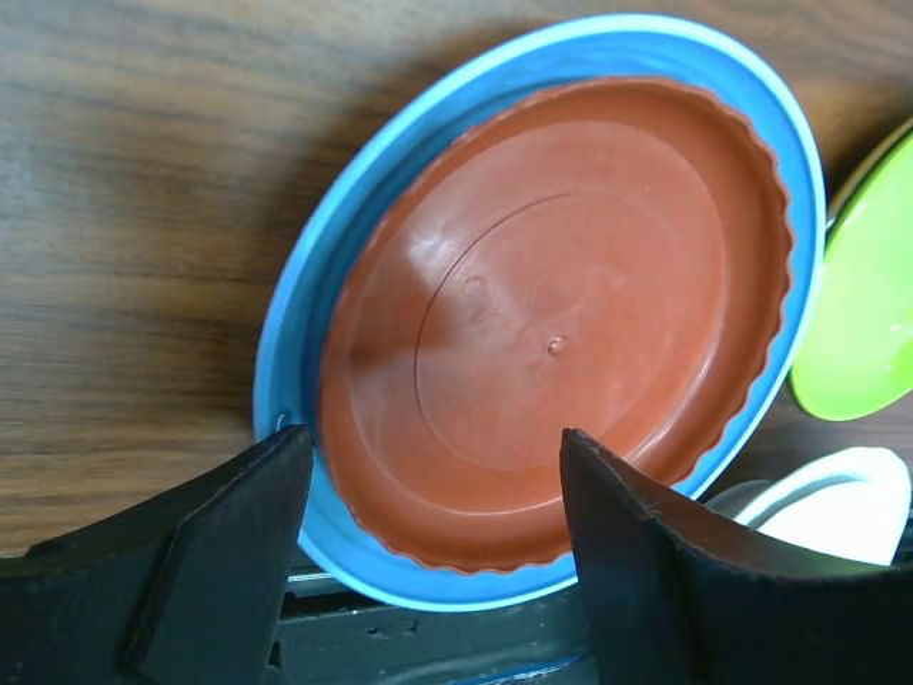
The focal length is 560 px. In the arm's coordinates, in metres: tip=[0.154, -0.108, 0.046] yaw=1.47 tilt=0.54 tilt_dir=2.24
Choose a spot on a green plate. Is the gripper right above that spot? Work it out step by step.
Green plate: pixel (853, 360)
Spot straight below the gripper: (399, 385)
Error right in the picture: about 0.224 m
Error up in the picture: about -0.035 m (as if seen from straight overhead; perspective puts the point's pixel above the landing spot)
Picture right, in the arm's axes = (cos(yaw), sin(yaw)) = (cos(1.47), sin(1.47)) = (0.101, 0.995)
Picture up, in the arm's axes = (-sin(yaw), cos(yaw)) = (-0.995, 0.101)
Move = error right * picture right + error up * picture up = 0.224 * (0.101, 0.995) + (-0.035) * (-0.995, 0.101) = (0.057, 0.219) m
Goal = tip + move = (0.154, -0.108) + (0.057, 0.219) = (0.211, 0.111) m
Length of the move = sqrt(0.057^2 + 0.219^2) = 0.226 m
Lined up (within 0.02 m)? 0.226 >= 0.02, so no
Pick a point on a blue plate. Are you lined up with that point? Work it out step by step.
Blue plate: pixel (616, 43)
Spot straight below the gripper: (399, 385)
Error right in the picture: about 0.057 m
Error up in the picture: about 0.094 m
Picture right, in the arm's axes = (cos(yaw), sin(yaw)) = (cos(1.47), sin(1.47)) = (0.101, 0.995)
Picture up, in the arm's axes = (-sin(yaw), cos(yaw)) = (-0.995, 0.101)
Move = error right * picture right + error up * picture up = 0.057 * (0.101, 0.995) + 0.094 * (-0.995, 0.101) = (-0.088, 0.066) m
Goal = tip + move = (0.154, -0.108) + (-0.088, 0.066) = (0.066, -0.042) m
Length of the move = sqrt((-0.088)^2 + 0.066^2) = 0.110 m
Lined up (within 0.02 m)? 0.110 >= 0.02, so no
